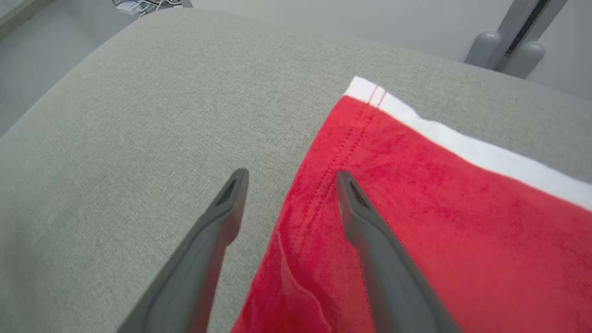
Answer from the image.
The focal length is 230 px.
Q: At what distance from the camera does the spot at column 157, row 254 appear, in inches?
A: 6.8 in
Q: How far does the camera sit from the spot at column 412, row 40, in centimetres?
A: 47.7 cm
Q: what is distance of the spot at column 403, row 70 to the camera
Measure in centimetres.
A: 22.8 cm
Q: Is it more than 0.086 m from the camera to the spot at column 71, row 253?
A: yes
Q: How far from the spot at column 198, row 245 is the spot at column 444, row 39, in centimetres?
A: 56.4 cm
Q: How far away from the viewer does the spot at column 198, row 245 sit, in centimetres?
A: 6.7 cm
